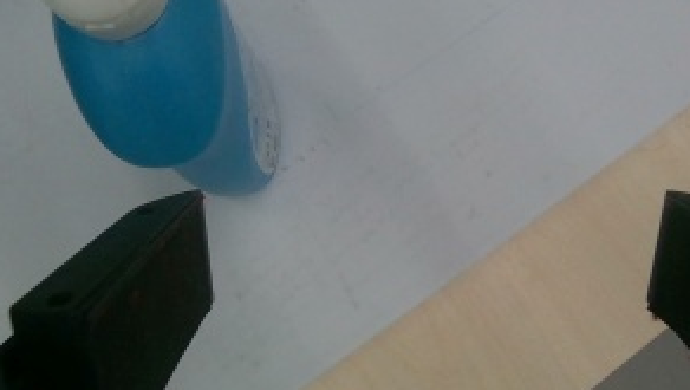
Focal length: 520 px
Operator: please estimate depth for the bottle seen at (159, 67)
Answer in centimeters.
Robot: 16.9 cm, roughly.
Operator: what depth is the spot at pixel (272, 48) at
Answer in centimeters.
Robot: Roughly 35.3 cm from the viewpoint.
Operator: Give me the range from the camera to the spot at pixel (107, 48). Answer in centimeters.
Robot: Close to 16.3 cm.
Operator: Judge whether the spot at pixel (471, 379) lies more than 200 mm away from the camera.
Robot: Yes
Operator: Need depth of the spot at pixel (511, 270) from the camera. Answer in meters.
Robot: Around 0.344 m.
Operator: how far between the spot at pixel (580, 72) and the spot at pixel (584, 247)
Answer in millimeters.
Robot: Approximately 121 mm.
